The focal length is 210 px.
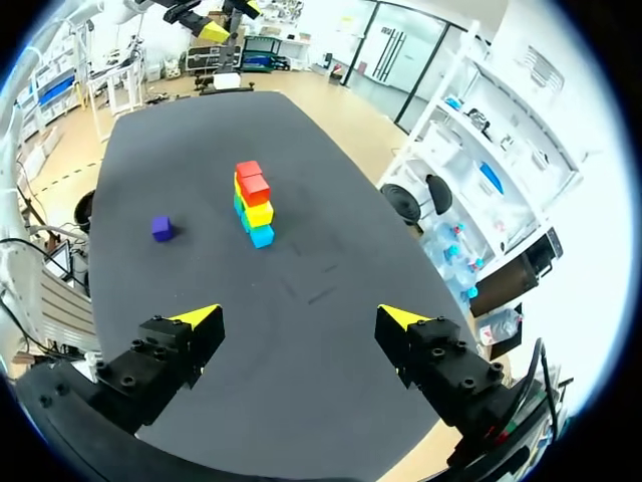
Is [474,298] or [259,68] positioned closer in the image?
[474,298]

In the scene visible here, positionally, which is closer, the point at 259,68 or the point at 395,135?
the point at 395,135

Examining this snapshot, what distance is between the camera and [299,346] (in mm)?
280

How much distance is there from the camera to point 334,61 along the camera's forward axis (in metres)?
3.359

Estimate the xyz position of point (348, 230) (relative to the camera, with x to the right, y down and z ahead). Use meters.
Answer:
(0.085, -0.007, 0.429)

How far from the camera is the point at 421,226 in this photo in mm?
1511

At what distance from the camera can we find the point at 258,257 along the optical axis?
342 mm

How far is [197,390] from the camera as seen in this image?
201 millimetres

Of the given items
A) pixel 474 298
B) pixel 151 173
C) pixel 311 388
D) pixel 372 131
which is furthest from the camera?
pixel 372 131

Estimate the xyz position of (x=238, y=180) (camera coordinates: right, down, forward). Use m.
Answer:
(-0.101, -0.079, 0.294)

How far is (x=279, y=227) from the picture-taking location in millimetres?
386

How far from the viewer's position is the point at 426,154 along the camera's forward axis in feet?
4.194

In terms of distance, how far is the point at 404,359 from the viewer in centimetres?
7.2

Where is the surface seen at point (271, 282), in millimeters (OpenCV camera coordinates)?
(-56, 77, 324)

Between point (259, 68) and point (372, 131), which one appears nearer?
point (372, 131)

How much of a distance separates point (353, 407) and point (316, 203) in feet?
1.294

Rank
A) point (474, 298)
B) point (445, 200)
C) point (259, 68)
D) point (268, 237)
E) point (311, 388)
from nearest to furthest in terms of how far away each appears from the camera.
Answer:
point (311, 388)
point (268, 237)
point (445, 200)
point (474, 298)
point (259, 68)

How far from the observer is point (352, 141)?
2.198 m

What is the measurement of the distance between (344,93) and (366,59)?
2.879ft

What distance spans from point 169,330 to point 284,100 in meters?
0.853

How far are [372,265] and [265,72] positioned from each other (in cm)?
414.2

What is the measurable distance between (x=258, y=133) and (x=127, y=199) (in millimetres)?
384

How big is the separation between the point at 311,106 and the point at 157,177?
8.684ft
